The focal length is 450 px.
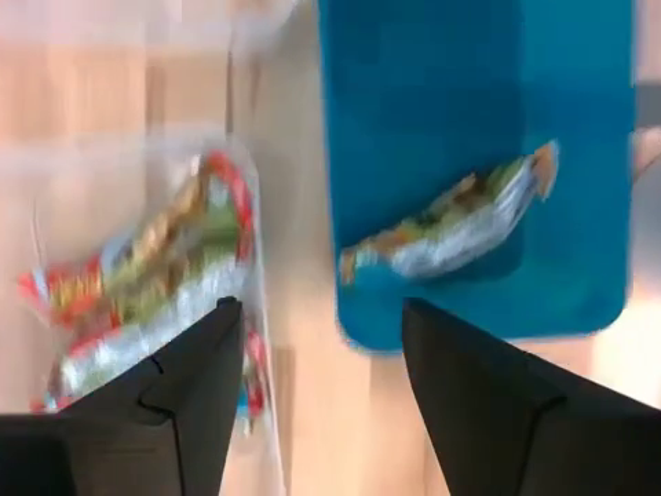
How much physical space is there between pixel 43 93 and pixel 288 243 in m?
0.155

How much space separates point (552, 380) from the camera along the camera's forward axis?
69 millimetres

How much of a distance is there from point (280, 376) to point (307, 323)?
0.121ft

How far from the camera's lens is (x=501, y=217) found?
0.234m

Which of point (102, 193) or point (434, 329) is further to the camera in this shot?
point (102, 193)

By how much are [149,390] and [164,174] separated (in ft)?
0.658

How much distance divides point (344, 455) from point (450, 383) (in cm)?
21.8

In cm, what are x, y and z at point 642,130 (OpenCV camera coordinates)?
(17.1, -6.5, 26.2)

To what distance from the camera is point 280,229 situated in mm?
251

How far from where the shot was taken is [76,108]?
229 millimetres

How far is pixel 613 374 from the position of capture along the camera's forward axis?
0.929ft

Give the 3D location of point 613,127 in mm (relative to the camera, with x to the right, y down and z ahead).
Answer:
(124, -53, 207)

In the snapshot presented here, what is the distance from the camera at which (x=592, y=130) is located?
220 mm

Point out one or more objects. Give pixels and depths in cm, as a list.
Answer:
- teal tray (471, 83): 24.9 cm

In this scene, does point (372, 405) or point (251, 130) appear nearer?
point (251, 130)

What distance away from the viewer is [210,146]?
24.0 centimetres

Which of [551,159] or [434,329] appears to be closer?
[434,329]

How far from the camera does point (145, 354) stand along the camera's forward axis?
220 millimetres
